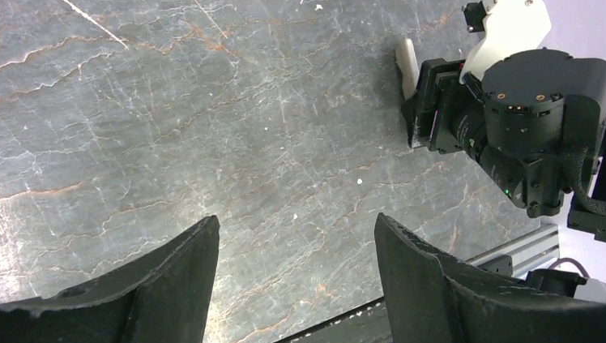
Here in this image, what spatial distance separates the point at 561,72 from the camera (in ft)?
0.723

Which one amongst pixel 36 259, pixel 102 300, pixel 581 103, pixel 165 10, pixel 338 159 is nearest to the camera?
pixel 102 300

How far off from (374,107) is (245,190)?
7.85 inches

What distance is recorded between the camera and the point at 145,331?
7.5cm

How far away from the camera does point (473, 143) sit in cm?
31.4

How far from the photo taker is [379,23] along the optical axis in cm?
44.3

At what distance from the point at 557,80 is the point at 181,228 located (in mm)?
300

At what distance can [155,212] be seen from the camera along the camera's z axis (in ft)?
0.960

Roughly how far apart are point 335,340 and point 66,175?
31.6cm

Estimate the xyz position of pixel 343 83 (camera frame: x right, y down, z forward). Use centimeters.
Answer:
(4.6, -10.2, 40.8)

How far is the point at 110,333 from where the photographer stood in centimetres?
6.1

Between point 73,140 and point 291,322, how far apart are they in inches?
10.37

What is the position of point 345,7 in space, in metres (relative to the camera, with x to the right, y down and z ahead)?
(0.050, -0.192, 0.412)

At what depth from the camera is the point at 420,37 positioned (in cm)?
48.6

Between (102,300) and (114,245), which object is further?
(114,245)

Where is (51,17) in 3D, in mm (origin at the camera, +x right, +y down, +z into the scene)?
(-185, -113, 256)

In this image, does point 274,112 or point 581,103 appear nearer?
point 581,103

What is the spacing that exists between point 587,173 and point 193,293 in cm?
26.3

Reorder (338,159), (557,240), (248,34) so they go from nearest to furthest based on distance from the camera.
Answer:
(248,34) < (338,159) < (557,240)

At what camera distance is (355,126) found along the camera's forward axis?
16.40 inches

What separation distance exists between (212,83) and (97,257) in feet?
0.574

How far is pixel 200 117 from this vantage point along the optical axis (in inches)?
12.42

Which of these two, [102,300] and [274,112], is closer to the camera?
[102,300]
